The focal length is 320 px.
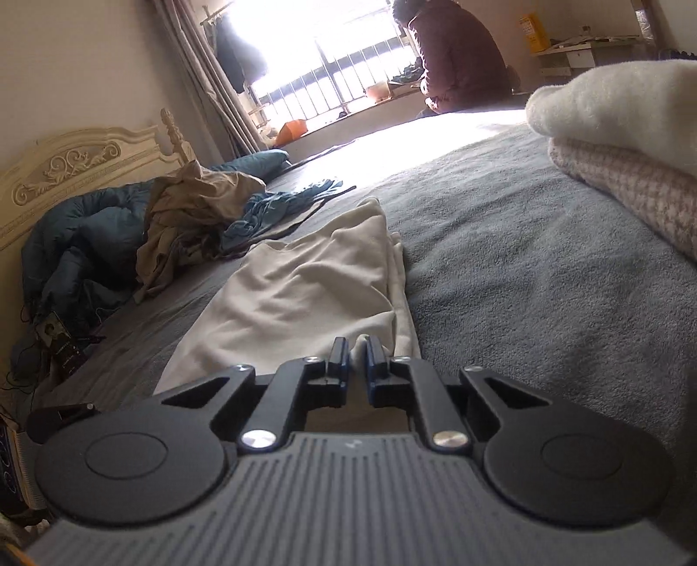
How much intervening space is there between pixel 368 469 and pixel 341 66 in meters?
3.326

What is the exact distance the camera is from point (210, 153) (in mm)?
2322

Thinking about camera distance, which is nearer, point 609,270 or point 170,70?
point 609,270

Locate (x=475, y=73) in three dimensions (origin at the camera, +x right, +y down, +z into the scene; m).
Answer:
(0.525, -0.849, 1.154)

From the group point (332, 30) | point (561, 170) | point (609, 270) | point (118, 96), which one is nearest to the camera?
point (609, 270)

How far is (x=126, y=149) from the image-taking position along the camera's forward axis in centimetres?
148.7

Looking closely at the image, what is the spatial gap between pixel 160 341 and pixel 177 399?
454 mm

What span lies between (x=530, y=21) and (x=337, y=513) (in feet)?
8.013

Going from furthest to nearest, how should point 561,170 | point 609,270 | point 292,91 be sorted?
point 292,91 → point 561,170 → point 609,270

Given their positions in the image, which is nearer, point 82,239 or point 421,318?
point 421,318

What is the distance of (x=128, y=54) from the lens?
1563mm

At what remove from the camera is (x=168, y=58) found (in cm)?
195.0

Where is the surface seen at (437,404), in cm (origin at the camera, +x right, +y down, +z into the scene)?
(1.9, 3.1, 6.8)

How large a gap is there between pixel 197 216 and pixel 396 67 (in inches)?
105.48

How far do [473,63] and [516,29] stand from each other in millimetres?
1108

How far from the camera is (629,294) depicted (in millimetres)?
155

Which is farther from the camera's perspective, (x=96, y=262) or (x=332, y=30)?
(x=332, y=30)

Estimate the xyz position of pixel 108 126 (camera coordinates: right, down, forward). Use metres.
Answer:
(-1.513, -0.882, 1.428)

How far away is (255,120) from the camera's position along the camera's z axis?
2906mm

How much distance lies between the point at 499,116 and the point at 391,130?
70.5cm

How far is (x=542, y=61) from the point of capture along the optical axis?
5.270 feet

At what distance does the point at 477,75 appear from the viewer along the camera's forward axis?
115.7 cm

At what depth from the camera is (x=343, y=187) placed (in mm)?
753
